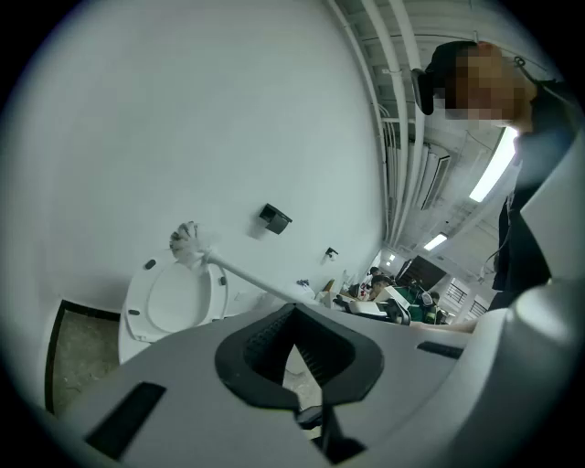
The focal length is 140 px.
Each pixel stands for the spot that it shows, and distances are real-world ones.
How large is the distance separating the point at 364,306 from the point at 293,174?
87.8 cm

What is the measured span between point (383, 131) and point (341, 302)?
6.248 ft

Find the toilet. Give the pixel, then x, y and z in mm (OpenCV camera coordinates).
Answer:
(174, 297), at (-437, 237, 389)

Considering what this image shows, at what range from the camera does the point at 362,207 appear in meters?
1.807

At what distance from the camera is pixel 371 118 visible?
109.0 cm

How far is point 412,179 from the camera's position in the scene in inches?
59.00

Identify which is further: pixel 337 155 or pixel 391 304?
pixel 337 155

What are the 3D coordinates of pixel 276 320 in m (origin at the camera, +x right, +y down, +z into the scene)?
(-0.011, 0.057, 0.082)

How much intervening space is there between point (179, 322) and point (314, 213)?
1.178 meters

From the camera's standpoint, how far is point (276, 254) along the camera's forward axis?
3.746ft

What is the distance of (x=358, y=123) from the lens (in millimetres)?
1027

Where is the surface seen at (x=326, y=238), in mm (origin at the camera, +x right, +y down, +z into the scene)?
(392, 52, 1549)

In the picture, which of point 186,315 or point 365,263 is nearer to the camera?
point 186,315

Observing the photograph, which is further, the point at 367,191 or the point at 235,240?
the point at 367,191

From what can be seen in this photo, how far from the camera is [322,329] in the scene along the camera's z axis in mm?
72

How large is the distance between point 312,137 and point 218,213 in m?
0.785

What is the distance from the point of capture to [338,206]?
4.653 feet

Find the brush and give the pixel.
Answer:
[186, 239]

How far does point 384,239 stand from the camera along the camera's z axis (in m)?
3.767
